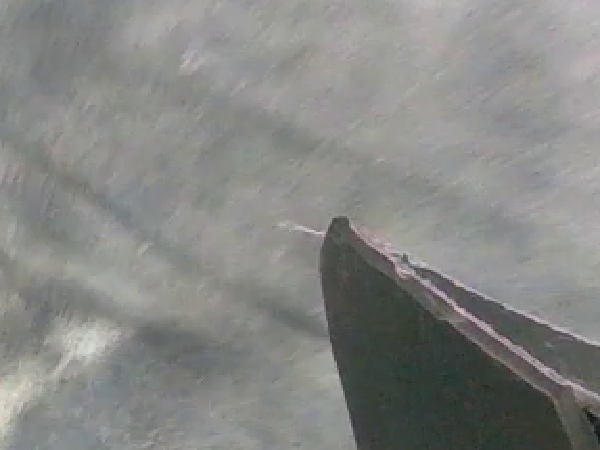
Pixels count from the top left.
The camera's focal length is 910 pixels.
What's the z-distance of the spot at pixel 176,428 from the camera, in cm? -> 19.8 centimeters
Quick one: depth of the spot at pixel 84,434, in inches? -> 7.7 inches
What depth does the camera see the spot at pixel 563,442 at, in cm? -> 8.6 centimeters
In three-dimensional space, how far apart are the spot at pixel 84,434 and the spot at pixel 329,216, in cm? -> 7.0 centimeters
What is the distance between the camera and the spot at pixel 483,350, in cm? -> 10.1 centimeters
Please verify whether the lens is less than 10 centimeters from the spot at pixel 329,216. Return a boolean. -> False
